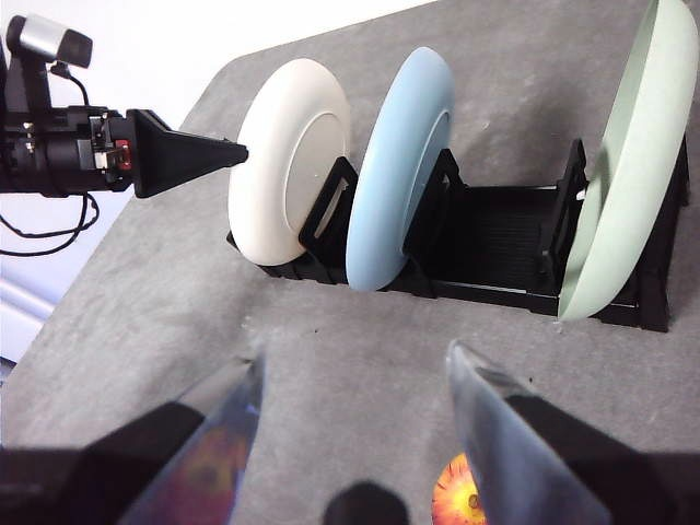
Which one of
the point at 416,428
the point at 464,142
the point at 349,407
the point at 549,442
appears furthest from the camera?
the point at 464,142

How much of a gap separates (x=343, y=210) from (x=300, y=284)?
0.096m

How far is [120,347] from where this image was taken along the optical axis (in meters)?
0.660

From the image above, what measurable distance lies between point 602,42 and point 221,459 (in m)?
0.568

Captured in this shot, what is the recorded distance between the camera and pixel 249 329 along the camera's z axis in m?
0.551

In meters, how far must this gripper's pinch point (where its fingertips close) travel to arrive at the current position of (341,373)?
0.328

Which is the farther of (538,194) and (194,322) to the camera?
(194,322)

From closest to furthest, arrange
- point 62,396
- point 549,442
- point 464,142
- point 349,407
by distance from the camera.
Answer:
point 549,442
point 349,407
point 464,142
point 62,396

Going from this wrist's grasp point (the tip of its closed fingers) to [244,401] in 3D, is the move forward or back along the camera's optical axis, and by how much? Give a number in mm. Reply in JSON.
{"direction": "back", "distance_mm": 24}

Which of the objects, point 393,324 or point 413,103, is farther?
point 393,324

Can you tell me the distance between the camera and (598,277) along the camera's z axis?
0.253 meters

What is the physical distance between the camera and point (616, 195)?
0.228 m

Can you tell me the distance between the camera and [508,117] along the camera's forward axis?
525 mm

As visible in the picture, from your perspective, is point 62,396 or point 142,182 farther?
point 62,396

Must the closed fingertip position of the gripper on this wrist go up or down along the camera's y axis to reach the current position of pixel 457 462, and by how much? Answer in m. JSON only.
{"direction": "down", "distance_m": 0.097}

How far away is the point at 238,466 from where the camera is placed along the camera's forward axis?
110 millimetres

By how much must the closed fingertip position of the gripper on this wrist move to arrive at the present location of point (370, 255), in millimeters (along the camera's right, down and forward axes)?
(8, -30, 213)

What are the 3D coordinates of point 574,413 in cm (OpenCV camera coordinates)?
(14.7, 10.4, 33.8)

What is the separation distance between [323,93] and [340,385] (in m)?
0.267

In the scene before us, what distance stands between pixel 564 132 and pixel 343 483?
0.375 metres

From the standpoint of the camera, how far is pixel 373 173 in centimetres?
31.0

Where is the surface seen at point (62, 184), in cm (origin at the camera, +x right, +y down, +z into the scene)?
(-21.6, -5.6, 36.2)

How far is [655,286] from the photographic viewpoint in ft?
0.989

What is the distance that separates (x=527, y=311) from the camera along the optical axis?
0.395 metres

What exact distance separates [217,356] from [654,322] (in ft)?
1.395

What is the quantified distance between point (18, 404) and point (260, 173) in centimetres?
58.8

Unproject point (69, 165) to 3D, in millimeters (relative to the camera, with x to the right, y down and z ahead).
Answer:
(-207, -68, 354)
